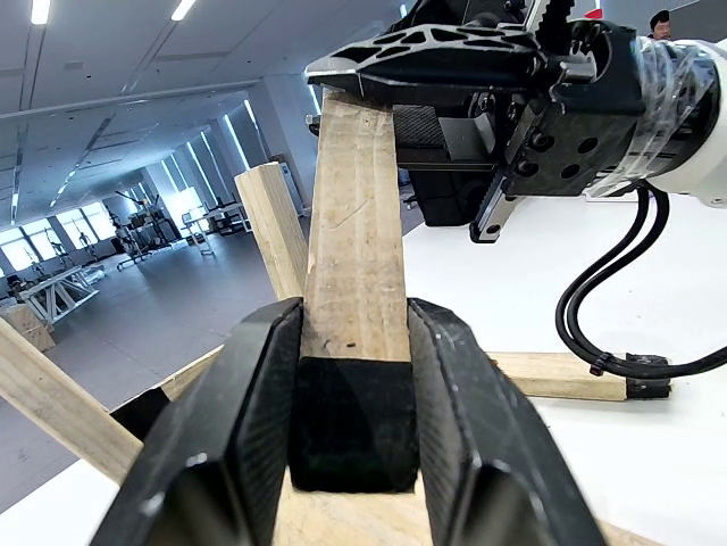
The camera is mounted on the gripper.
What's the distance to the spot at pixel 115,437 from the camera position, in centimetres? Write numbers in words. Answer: Sixteen centimetres
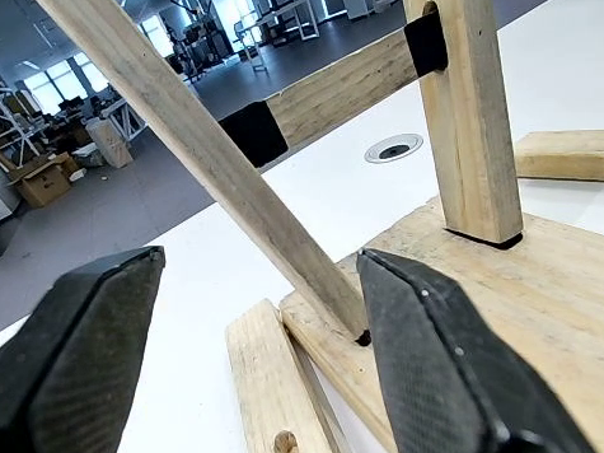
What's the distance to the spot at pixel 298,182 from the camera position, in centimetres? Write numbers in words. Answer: Forty-three centimetres
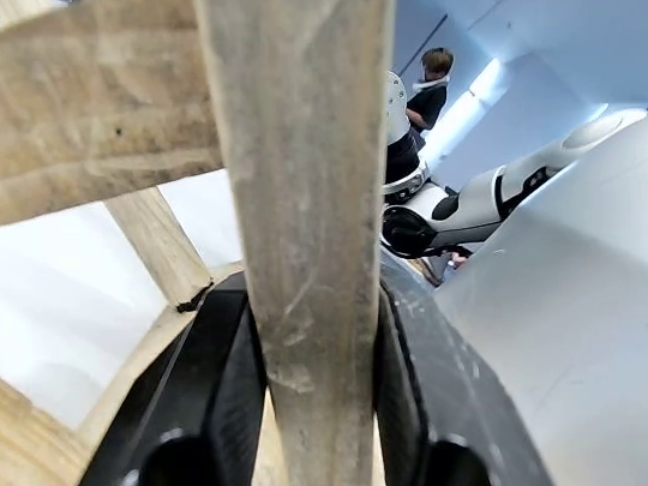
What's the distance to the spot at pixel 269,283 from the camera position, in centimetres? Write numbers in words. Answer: Six centimetres
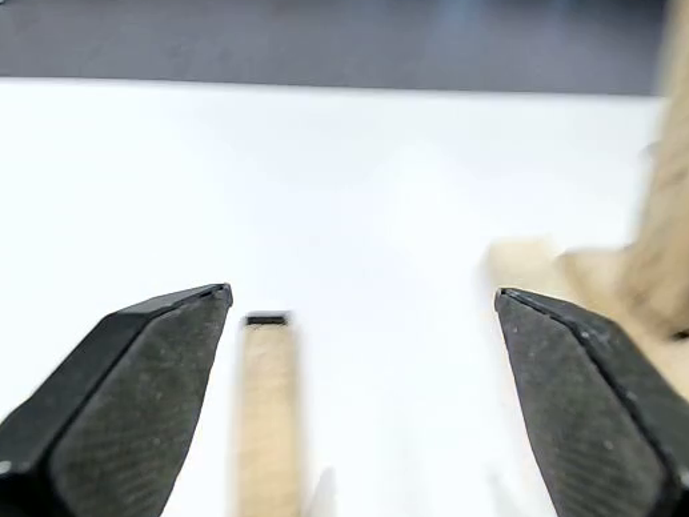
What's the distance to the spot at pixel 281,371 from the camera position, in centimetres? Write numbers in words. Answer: Eighteen centimetres
